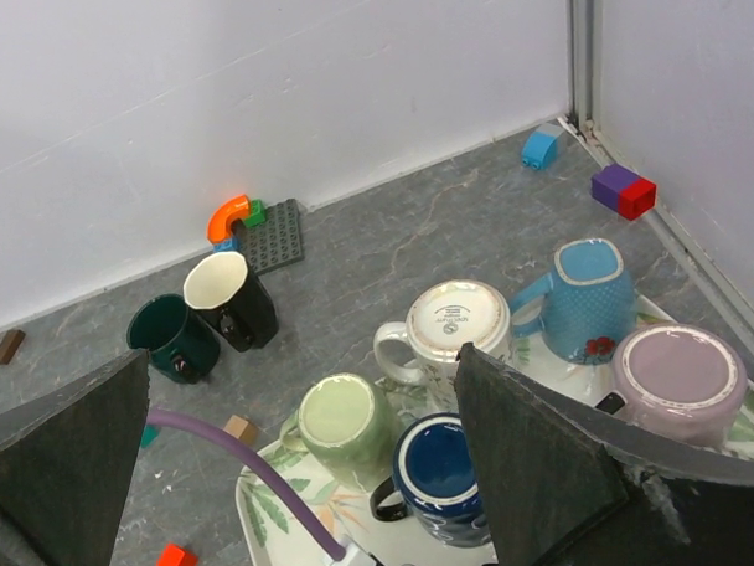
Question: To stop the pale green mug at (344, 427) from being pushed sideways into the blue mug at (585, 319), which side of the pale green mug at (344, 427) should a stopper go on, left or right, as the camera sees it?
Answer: Right.

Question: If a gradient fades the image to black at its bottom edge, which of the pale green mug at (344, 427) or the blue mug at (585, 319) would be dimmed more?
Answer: The pale green mug.

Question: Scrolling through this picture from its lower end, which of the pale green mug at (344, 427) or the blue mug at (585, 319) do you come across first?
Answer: The pale green mug.

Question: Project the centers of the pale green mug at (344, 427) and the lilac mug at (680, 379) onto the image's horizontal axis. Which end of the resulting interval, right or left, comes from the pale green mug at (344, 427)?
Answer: Left.

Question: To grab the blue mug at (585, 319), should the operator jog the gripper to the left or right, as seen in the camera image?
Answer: Right.

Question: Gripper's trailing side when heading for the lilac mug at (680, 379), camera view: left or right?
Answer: Left.

